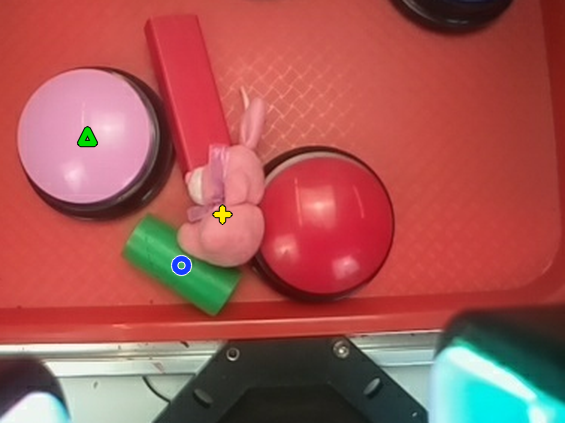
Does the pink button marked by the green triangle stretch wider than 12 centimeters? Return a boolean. False
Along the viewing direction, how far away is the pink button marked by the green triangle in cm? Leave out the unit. 25.1
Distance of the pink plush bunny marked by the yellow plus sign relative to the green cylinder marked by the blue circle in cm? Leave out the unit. 4.3
